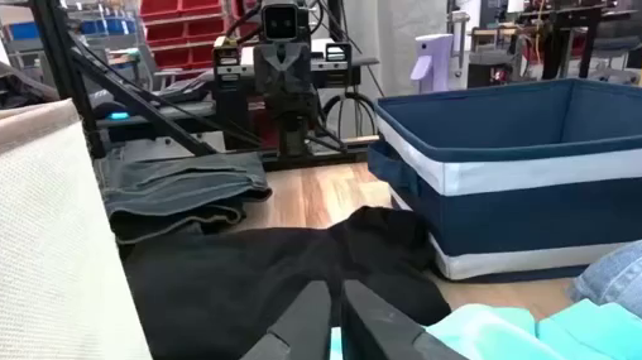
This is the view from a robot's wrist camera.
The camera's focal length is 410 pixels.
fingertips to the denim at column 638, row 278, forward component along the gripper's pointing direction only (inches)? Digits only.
5.5

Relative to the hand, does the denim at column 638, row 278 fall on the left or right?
right

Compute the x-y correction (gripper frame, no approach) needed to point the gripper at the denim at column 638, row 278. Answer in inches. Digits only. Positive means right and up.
(8.4, -2.6)

